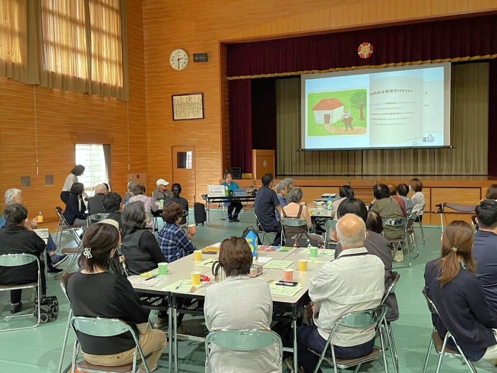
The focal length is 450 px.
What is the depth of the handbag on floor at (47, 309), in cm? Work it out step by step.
Opposite edges: (45, 295), (45, 323)
Physical span ≈ 27.4 cm
Span in the image = 323 - 295 = 28 px
Depth = focal length × physical span / span in the image = 450 × 27.4 / 28 = 440.4 cm
